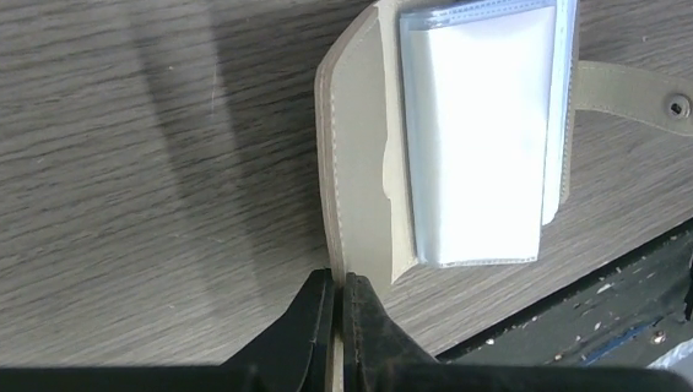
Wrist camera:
How far from the camera would you say the spot at (353, 324) is?
=> 101 mm
closest to cam between the grey panel at (364, 145) and the spot at (75, 137)?
=> the spot at (75, 137)
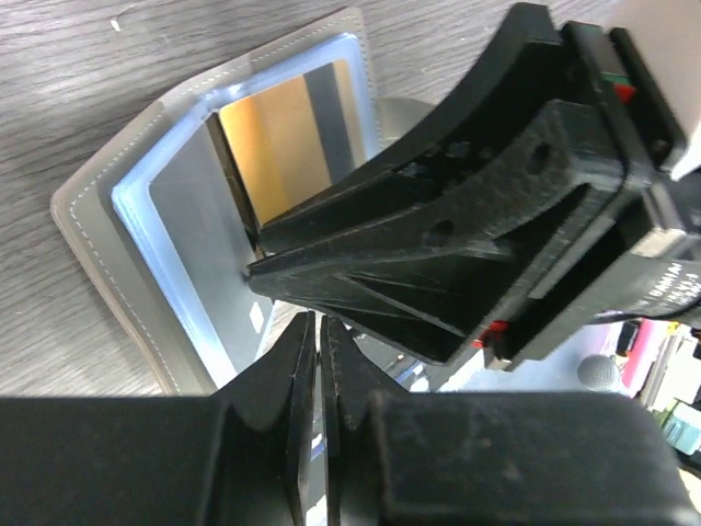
How far from the camera would you say the spot at (650, 342) is?
=> 806 mm
closest to cam between the gold card at (283, 141) and the spot at (492, 52)?
=> the spot at (492, 52)
